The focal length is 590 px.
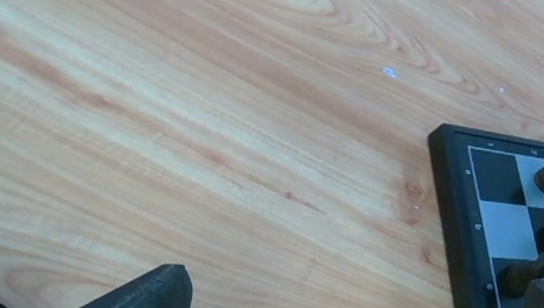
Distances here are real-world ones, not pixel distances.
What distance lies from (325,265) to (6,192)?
0.134 metres

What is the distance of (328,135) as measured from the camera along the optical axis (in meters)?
0.302

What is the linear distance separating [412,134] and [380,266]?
0.084 meters

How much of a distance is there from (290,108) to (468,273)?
0.122 meters

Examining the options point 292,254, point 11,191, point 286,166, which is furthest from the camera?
point 286,166

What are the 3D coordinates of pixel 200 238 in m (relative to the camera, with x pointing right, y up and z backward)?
(-0.030, -0.037, -0.255)

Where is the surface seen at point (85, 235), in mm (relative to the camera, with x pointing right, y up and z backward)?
(-73, -33, -241)

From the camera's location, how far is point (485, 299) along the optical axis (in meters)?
0.264

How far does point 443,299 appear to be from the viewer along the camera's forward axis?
0.276 meters

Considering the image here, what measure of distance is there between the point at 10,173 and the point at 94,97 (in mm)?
49

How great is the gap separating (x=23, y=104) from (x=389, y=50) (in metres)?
0.195

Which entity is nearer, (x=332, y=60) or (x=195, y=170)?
(x=195, y=170)

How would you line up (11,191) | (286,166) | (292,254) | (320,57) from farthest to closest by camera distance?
(320,57) → (286,166) → (292,254) → (11,191)

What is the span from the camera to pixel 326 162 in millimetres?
294

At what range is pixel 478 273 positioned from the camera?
270 millimetres

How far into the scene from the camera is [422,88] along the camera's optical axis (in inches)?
13.41

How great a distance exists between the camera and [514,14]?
0.406 meters

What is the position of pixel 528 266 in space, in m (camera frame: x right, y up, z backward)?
(0.125, -0.055, -0.268)

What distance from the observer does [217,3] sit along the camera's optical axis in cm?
32.0

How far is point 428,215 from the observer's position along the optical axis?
29.8 cm

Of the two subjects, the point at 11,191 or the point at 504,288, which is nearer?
the point at 11,191

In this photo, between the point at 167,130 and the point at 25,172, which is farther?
the point at 167,130

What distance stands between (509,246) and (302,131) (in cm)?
12.1
